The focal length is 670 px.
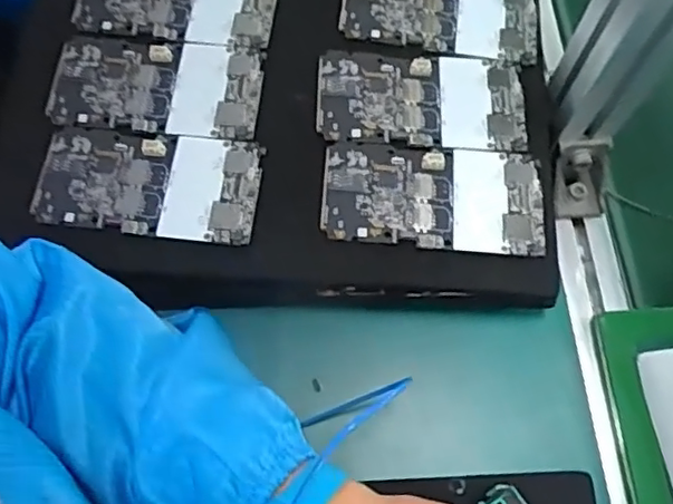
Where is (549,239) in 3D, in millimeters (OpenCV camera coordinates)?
(127, -8, 399)

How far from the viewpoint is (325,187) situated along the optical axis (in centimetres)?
40.0

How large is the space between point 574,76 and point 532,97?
39mm

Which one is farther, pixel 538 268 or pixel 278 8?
pixel 278 8

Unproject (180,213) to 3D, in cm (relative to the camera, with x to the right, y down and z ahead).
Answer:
(-9.2, -2.3, 39.5)

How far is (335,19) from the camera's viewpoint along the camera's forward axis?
0.44 m

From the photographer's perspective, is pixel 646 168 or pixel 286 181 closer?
pixel 286 181

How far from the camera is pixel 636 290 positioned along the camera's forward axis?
0.47m

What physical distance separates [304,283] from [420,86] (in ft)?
0.49

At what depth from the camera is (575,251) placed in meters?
0.47

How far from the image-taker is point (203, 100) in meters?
0.42

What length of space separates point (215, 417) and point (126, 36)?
0.26 m

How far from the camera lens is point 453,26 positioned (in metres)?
0.46

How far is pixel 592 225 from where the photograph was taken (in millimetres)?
467

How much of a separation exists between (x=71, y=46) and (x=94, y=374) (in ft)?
0.71

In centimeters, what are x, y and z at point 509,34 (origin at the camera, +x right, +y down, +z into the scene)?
(11.7, -14.8, 45.4)

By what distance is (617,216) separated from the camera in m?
0.47

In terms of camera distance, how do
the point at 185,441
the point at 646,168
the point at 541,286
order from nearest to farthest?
1. the point at 185,441
2. the point at 541,286
3. the point at 646,168

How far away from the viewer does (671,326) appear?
1.386ft

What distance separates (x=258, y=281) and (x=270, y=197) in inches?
2.03

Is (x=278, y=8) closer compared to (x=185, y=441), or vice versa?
(x=185, y=441)

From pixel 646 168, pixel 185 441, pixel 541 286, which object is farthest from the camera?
pixel 646 168

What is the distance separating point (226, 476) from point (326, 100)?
0.23m
